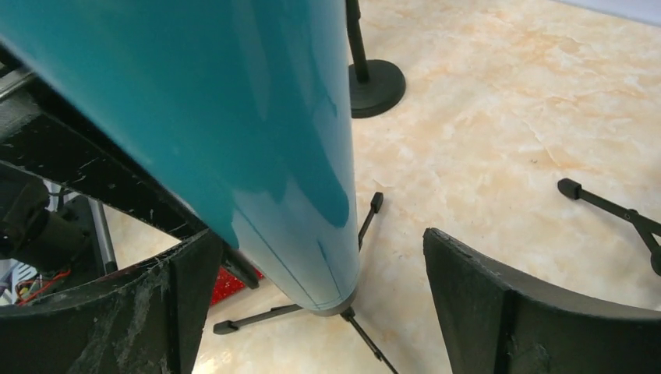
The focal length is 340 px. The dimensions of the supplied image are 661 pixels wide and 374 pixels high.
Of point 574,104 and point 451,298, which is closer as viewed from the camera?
point 451,298

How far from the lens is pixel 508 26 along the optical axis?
48.7 centimetres

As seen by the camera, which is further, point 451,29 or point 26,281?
point 451,29

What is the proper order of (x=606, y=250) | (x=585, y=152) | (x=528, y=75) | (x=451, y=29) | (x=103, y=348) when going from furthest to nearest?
(x=451, y=29) > (x=528, y=75) > (x=585, y=152) > (x=606, y=250) > (x=103, y=348)

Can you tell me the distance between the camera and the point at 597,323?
0.176 ft

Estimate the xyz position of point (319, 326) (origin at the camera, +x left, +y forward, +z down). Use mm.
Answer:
(11, 307, 126)

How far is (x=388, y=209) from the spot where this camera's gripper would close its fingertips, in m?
0.221

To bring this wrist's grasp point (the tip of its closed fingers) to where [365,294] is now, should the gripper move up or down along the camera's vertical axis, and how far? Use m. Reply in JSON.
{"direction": "down", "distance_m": 0.077}

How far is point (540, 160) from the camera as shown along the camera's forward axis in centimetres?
34.8

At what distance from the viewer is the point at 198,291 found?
12.2cm

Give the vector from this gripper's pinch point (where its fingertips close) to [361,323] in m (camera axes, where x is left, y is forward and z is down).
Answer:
(-0.031, 0.151, 0.099)

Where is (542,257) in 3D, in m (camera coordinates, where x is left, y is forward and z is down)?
(-0.186, 0.293, 0.060)

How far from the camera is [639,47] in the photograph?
402 mm

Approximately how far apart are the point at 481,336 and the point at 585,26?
529 mm

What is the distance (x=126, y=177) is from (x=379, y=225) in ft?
0.865

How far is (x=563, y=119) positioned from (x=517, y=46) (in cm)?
14.6

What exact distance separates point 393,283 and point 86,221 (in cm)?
41.9

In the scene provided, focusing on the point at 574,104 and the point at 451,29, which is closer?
the point at 574,104

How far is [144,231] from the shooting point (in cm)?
43.3

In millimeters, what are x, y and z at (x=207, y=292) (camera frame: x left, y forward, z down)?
(48, 131, 40)

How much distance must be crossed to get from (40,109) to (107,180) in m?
0.031

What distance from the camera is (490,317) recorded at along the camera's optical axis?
0.291 feet

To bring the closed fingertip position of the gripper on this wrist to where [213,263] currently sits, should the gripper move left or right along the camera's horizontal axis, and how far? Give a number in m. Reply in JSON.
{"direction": "left", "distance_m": 0.044}

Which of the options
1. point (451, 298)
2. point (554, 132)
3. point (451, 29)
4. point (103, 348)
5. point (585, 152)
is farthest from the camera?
point (451, 29)

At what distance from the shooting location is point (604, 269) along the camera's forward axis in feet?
0.901

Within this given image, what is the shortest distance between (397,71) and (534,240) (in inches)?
11.16

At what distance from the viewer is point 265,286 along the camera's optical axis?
1.129 feet
